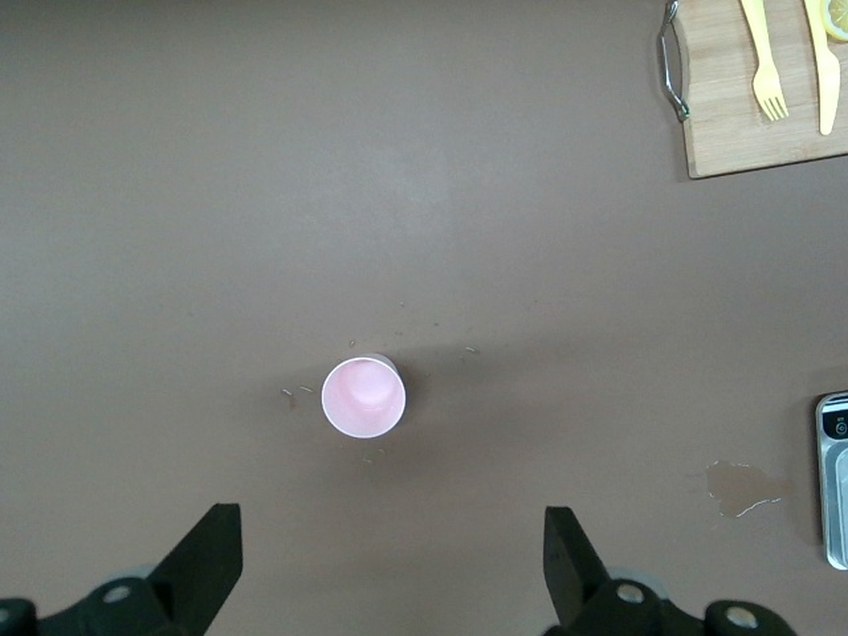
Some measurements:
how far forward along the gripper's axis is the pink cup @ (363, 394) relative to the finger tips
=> approximately 38.0 cm
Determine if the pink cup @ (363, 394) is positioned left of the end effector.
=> yep
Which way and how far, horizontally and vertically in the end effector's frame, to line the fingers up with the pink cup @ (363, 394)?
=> left 5.9 cm / down 4.6 cm
